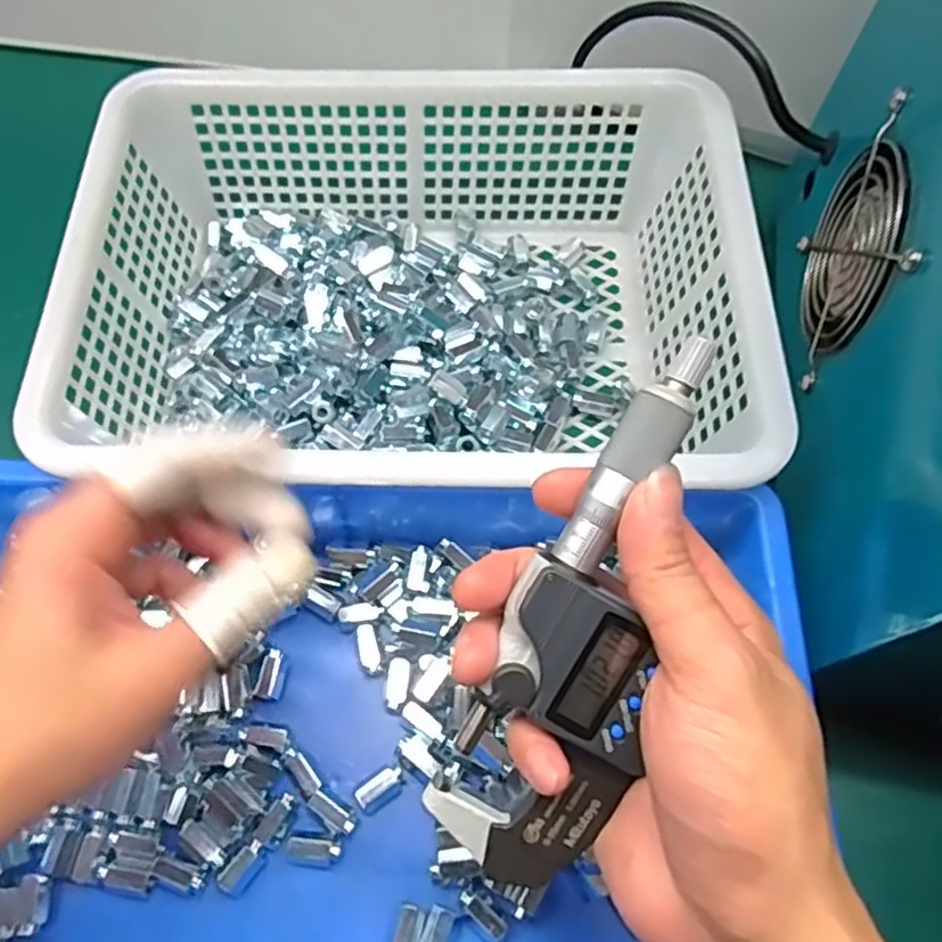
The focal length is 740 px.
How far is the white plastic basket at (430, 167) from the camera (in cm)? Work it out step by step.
Edges: (12, 412), (798, 412)
Real size ≈ 40.1 cm
Size in the image = 798 - 12 = 786 px
Distance = focal length · real size / size in the image = 740 · 40.1 / 786 = 37.8 cm
